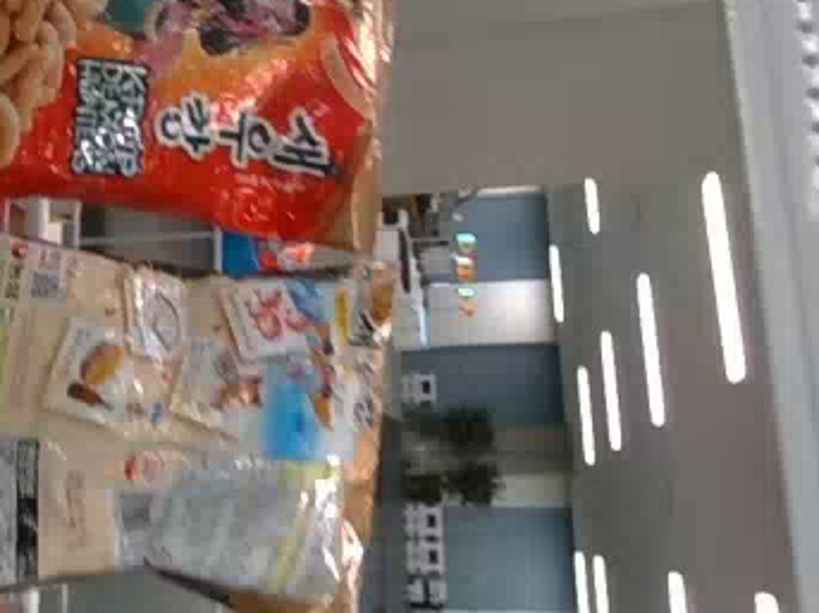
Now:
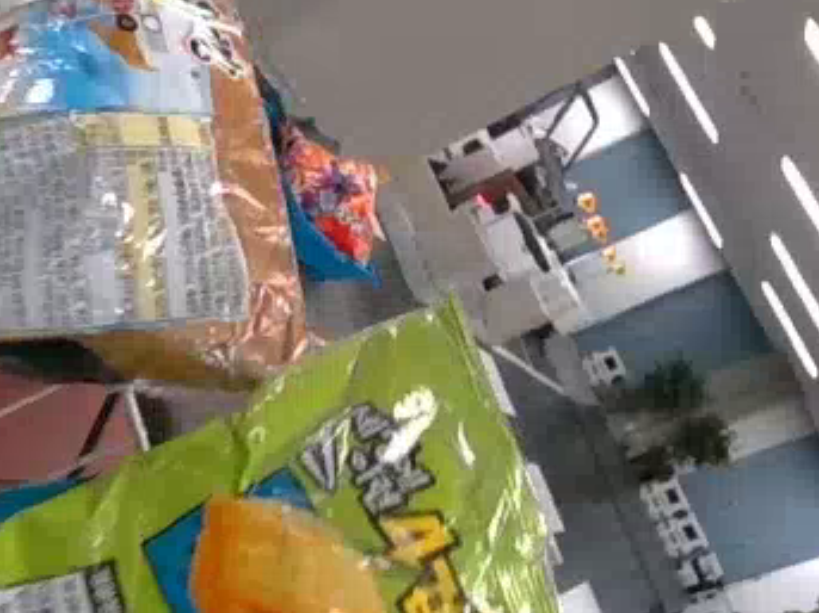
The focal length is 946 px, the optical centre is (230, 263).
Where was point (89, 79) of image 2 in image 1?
[298, 435]
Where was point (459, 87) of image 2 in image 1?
[415, 159]
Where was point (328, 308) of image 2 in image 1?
hidden
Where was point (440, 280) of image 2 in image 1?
hidden
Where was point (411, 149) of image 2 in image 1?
hidden
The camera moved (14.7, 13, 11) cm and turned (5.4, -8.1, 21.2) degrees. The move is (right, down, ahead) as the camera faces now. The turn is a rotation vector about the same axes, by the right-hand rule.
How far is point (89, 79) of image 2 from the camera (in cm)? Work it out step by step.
In image 1: (298, 435)
Lens distortion: small
Corrected for the turn = (298, 435) rotated by (-5.4, 8.1, -21.2) degrees = (512, 469)
Shift in x = 512 - 89 = 423 px
Pixels from centre = 512 - 230 = 282 px
Depth = (focal length * move right - pixels from centre * move ahead) / shift = (946 * 14.7 - 282 * 11) / 423 = (13906.2 - 3102) / 423 = 10804.2 / 423 = 25.5 cm
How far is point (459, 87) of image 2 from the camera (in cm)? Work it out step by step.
In image 1: (415, 159)
Lens distortion: small
Corrected for the turn = (415, 159) rotated by (-5.4, 8.1, -21.2) degrees = (517, 158)
Shift in y = 158 - 87 = 71 px
Pixels from centre = 158 - 263 = -105 px
Depth = (focal length * move down - pixels from centre * move ahead) / shift = (946 * 13 - (-105) * 11) / 71 = (12298 - (-1155)) / 71 = 13453 / 71 = 189.5 cm
